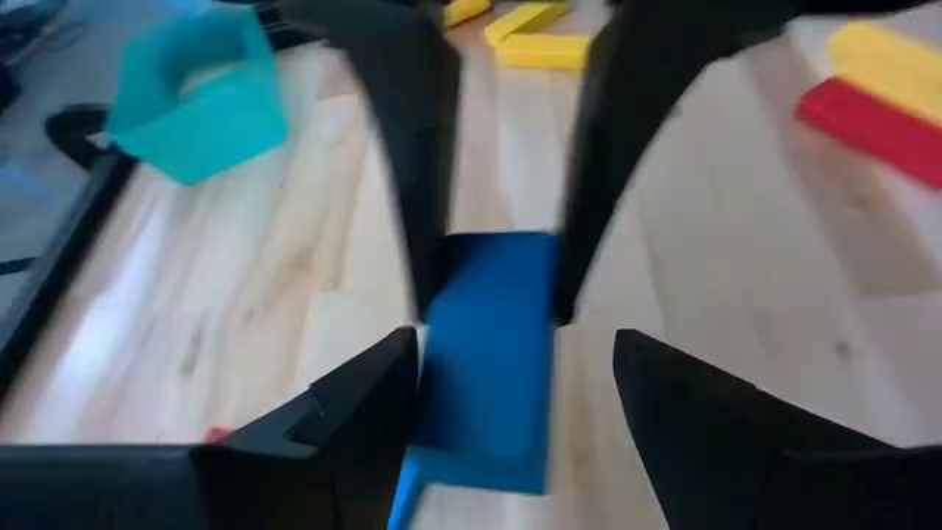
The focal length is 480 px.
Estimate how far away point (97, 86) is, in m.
2.642
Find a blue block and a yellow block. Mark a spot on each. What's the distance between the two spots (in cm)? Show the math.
Blue block: pixel (479, 446), depth ≈ 9.7 cm
Yellow block: pixel (524, 50), depth ≈ 39.8 cm
Gap in the image plane ≈ 22.4 cm
Depth gap = 39.8 − 9.7 = 30.1 cm
Distance = √(gap in the image plane² + depth gap²) = √(22.4² + 30.1²) = 37.5 cm
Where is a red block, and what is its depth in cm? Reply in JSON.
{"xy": [839, 109], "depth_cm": 29.0}
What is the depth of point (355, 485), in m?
0.068
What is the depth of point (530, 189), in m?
0.330
